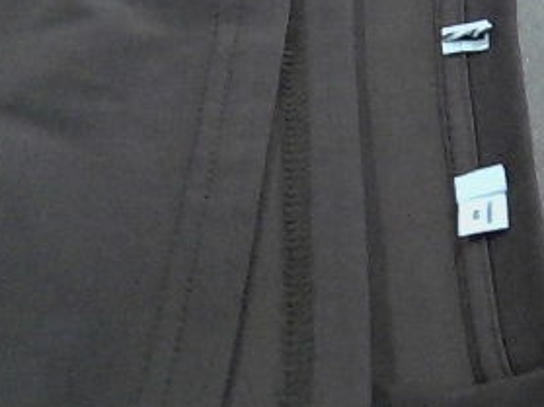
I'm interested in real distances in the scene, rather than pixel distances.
pixel x=110, y=71–pixel x=264, y=2 distance ... 4.7 centimetres
pixel x=254, y=197 depth estimate ... 23.2 centimetres
pixel x=529, y=63/pixel x=396, y=376 closer to camera ... pixel x=396, y=376
distance from camera to pixel x=264, y=147 ... 23.7 centimetres
camera depth of pixel x=264, y=2 ... 25.9 centimetres
straight-line distance pixel x=254, y=197 to pixel x=396, y=376 ... 5.9 centimetres
